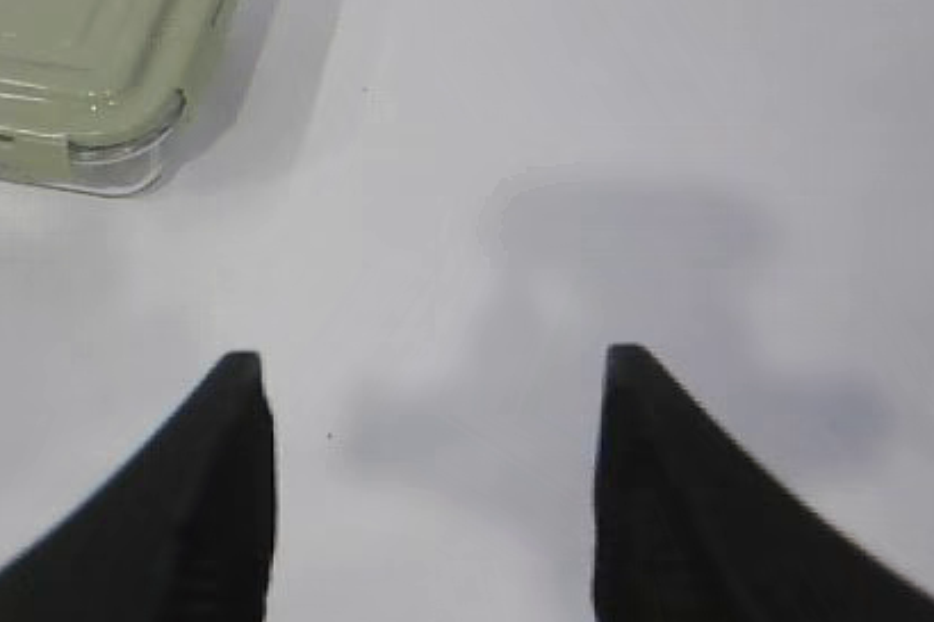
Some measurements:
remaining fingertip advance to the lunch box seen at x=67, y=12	28.2 centimetres
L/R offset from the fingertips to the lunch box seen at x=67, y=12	12.0 centimetres to the left
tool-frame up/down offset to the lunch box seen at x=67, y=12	3.1 centimetres down
